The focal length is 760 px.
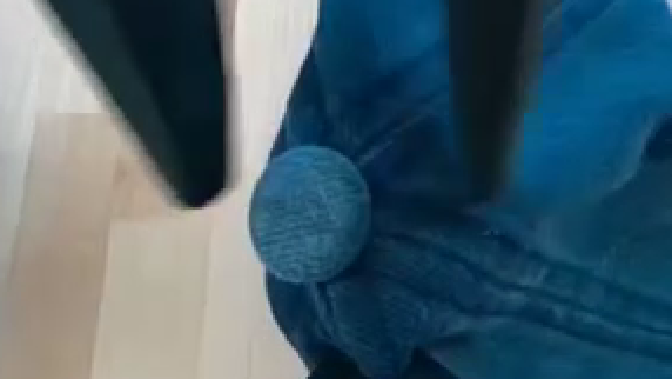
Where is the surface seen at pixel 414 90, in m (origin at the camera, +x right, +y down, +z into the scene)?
(0.010, -0.013, 0.101)

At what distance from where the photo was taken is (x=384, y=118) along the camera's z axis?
102 mm

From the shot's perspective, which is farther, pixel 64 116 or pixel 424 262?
pixel 64 116

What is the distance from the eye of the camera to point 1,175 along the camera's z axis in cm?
33.6

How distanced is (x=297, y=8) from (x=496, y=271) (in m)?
0.228

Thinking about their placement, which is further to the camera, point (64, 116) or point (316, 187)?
point (64, 116)

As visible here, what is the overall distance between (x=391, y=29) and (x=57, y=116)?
26.8cm

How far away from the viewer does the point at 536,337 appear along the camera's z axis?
0.106 metres

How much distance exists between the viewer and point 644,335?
0.365 ft

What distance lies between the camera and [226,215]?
29.9 centimetres

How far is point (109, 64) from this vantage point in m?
0.094

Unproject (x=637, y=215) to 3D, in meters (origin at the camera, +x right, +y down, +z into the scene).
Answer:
(0.042, 0.004, 0.109)

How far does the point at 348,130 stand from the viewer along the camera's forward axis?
4.03 inches

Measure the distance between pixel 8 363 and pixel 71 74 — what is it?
0.129 m

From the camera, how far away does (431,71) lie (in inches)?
3.98

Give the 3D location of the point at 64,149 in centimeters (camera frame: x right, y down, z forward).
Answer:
(-11.9, -1.7, 33.0)

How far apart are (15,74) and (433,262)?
30.1 cm

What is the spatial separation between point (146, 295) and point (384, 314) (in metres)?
0.218

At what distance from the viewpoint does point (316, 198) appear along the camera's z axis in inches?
3.84

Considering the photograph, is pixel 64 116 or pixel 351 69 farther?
pixel 64 116

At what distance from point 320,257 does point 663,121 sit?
0.170 ft
